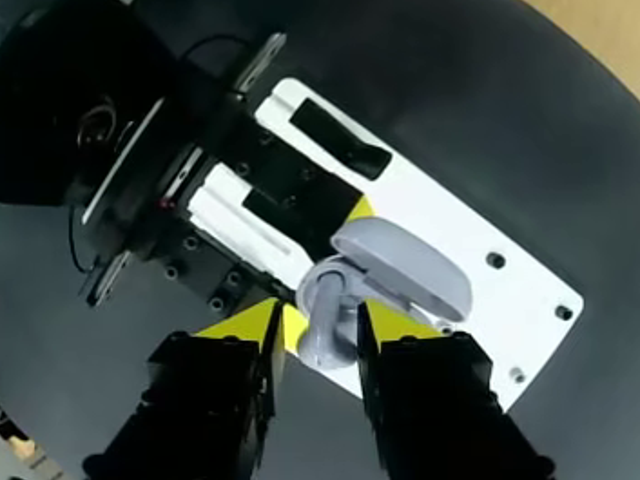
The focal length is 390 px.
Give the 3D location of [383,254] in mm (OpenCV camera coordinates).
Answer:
(18, 4, 111)

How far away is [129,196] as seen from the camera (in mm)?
123

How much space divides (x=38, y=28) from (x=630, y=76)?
1.530m

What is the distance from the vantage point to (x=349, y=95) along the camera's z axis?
0.260 m

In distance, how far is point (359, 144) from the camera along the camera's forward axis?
0.767 ft

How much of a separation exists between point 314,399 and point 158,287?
0.146 m

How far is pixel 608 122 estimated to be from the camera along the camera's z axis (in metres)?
0.250

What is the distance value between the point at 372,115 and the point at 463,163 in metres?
0.075

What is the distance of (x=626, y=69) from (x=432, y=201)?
1.319 meters

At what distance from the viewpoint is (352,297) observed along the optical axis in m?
0.124

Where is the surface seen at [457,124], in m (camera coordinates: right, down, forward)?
(0.101, -0.082, 0.258)

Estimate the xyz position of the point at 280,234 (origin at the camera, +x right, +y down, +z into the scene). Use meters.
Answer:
(-0.027, -0.003, 0.263)

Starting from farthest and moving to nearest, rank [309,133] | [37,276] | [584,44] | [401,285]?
1. [584,44]
2. [37,276]
3. [309,133]
4. [401,285]

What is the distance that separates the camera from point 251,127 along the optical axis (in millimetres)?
129

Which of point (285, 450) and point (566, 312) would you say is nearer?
point (566, 312)

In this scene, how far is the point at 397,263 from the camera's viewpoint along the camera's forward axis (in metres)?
0.110

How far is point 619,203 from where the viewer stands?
256 millimetres

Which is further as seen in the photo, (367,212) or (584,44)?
(584,44)

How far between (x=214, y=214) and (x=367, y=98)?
137mm

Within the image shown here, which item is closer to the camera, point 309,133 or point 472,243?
point 309,133

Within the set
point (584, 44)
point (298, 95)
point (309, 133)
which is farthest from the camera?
point (584, 44)

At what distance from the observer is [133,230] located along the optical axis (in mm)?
128

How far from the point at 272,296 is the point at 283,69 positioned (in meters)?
0.192
